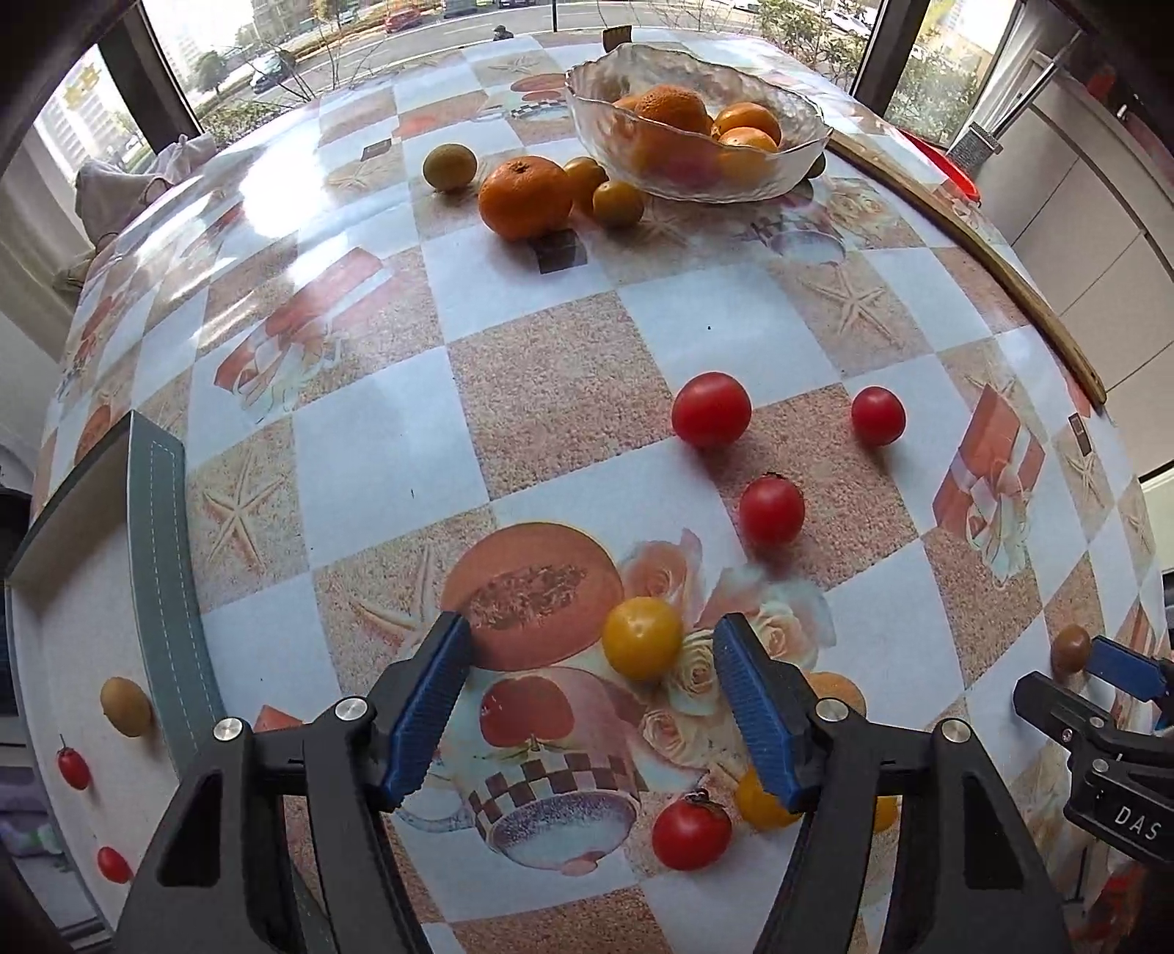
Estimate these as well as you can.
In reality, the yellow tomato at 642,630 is 0.020 meters wide.
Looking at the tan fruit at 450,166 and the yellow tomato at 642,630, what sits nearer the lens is the yellow tomato.
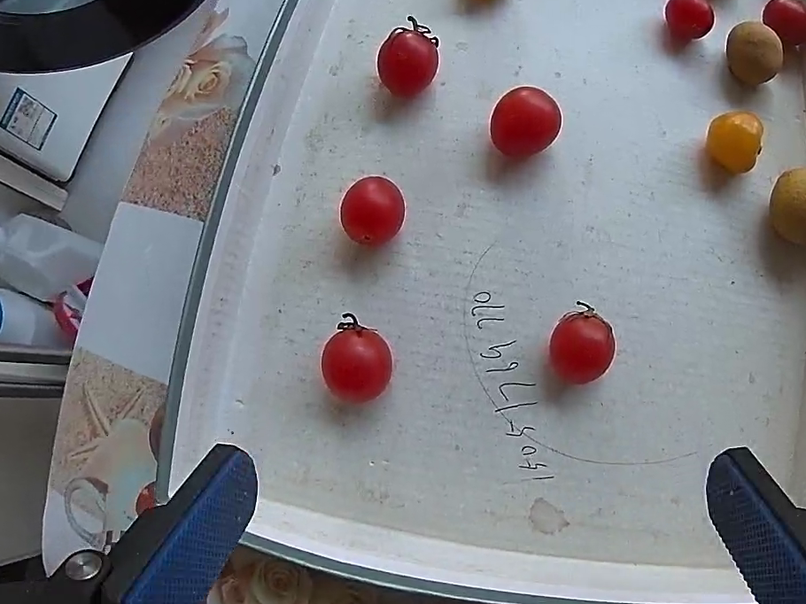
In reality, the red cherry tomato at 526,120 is 0.023 meters wide.
